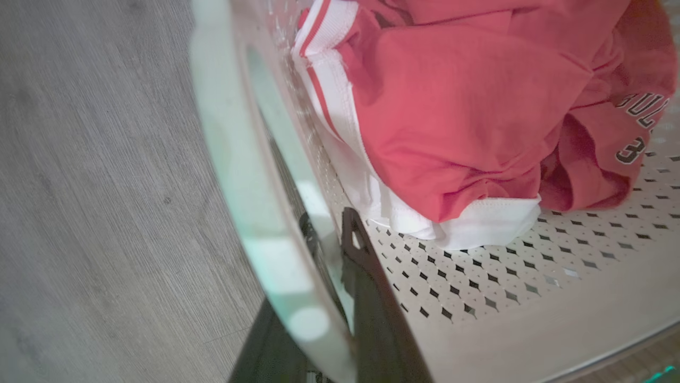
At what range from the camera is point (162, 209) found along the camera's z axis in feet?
1.206

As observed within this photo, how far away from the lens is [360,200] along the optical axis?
16.0 cm

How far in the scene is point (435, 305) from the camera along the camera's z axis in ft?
0.492

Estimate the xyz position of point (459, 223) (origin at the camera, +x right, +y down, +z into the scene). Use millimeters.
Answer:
(73, 24, 158)

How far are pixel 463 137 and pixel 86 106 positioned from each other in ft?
1.508

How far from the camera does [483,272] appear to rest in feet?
0.531

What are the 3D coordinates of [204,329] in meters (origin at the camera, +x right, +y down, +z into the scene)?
(-0.216, 0.231, 0.408)

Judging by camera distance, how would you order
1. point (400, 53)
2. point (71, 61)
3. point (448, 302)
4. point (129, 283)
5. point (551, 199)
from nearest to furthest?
point (400, 53) < point (448, 302) < point (551, 199) < point (71, 61) < point (129, 283)

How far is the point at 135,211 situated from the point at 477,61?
1.455 feet

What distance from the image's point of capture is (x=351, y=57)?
5.23 inches

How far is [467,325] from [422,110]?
4.53 inches

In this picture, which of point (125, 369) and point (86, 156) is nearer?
point (86, 156)

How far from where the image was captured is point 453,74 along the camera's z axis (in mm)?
127

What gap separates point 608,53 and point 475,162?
10.1cm

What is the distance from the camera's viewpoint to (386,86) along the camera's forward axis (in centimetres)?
12.1

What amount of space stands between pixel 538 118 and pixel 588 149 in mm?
61

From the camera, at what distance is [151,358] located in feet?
1.355

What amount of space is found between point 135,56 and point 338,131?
0.365 metres

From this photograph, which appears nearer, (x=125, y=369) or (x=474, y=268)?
(x=474, y=268)

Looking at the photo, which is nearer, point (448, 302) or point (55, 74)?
point (448, 302)

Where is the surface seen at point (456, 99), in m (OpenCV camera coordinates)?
(0.059, -0.043, 0.130)

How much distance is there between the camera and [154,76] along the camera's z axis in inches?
13.22

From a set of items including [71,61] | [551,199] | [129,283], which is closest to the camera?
[551,199]
